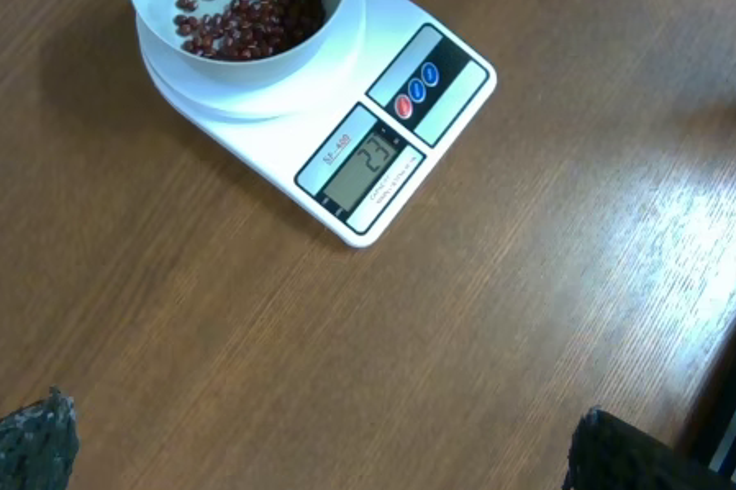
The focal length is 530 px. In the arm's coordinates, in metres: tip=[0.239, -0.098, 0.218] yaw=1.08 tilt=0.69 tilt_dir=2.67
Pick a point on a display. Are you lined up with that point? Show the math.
Display: pixel (372, 156)
Going straight down, the gripper lands at: (334, 390)
Error right in the image ≈ 0.023 m
Error up in the image ≈ 0.142 m
Image right, in the arm's axes = (cos(yaw), sin(yaw)) = (cos(1.08), sin(1.08)) = (0.471, 0.882)
Image up, in the arm's axes = (-sin(yaw), cos(yaw)) = (-0.882, 0.471)
Move = error right * image right + error up * image up = 0.023 * (0.471, 0.882) + 0.142 * (-0.882, 0.471) = (-0.114, 0.087) m
Goal = tip + move = (0.239, -0.098) + (-0.114, 0.087) = (0.125, -0.011) m
Distance to move = sqrt((-0.114)^2 + 0.087^2) = 0.143 m
Lined up (within 0.02 m)? 0.143 >= 0.02, so no
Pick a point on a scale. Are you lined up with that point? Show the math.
Scale: pixel (343, 131)
Going straight down, the gripper lands at: (334, 390)
Error right in the image ≈ 0.005 m
Error up in the image ≈ 0.157 m
Image right, in the arm's axes = (cos(yaw), sin(yaw)) = (cos(1.08), sin(1.08)) = (0.471, 0.882)
Image up, in the arm's axes = (-sin(yaw), cos(yaw)) = (-0.882, 0.471)
Move = error right * image right + error up * image up = 0.005 * (0.471, 0.882) + 0.157 * (-0.882, 0.471) = (-0.136, 0.078) m
Goal = tip + move = (0.239, -0.098) + (-0.136, 0.078) = (0.103, -0.020) m
Distance to move = sqrt((-0.136)^2 + 0.078^2) = 0.157 m
Lined up (within 0.02 m)? 0.157 >= 0.02, so no
